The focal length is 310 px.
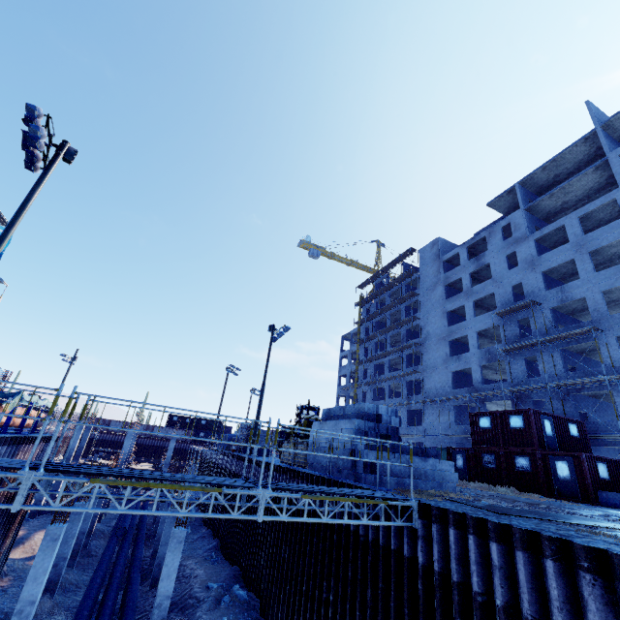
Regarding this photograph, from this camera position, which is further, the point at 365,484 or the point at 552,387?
the point at 552,387

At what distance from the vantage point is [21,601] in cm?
1196

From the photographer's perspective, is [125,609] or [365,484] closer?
[365,484]

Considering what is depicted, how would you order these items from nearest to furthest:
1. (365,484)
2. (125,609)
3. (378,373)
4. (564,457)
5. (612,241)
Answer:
(365,484), (125,609), (564,457), (612,241), (378,373)

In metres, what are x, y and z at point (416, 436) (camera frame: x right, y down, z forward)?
(13.57, 16.17, 39.66)

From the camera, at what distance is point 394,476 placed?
35.0 ft

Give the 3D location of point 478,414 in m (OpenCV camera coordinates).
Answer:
(13.17, 8.16, 24.30)

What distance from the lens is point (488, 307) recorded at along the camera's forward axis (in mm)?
39688

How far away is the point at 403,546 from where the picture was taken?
7984mm

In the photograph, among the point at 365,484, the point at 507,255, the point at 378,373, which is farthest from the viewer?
the point at 378,373

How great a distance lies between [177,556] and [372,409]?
11.4m

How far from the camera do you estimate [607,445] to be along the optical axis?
901 inches

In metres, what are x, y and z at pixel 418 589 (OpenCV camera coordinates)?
(2.49, 6.39, 7.09)

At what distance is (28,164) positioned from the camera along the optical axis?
43.1 feet

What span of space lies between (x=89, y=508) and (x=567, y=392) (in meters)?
33.1

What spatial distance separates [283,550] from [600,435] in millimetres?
23463

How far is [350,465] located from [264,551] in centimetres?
787

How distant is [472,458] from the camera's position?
77.6 feet

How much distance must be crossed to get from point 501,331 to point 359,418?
2703cm

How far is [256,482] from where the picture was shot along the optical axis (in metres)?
7.01

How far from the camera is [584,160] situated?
3297 cm

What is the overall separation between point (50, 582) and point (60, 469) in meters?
17.7

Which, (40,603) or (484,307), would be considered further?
(484,307)
